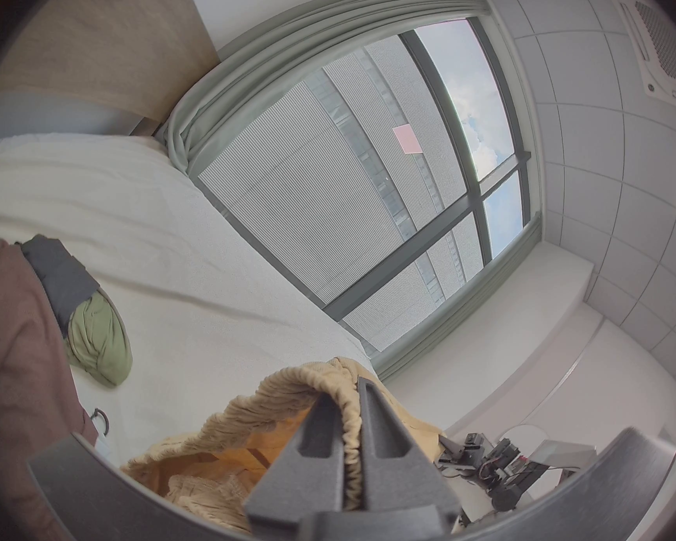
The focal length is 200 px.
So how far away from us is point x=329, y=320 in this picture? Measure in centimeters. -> Depth: 140.6 centimeters.
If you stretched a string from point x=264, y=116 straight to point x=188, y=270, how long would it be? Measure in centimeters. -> Close to 90.5 centimeters.
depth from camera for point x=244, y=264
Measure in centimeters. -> Roughly 84.7 centimeters.
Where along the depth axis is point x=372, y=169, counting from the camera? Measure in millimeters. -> Point x=372, y=169 sits about 1228 millimeters away.
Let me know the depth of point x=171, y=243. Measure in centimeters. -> Around 48.4 centimeters.
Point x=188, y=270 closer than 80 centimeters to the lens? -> yes
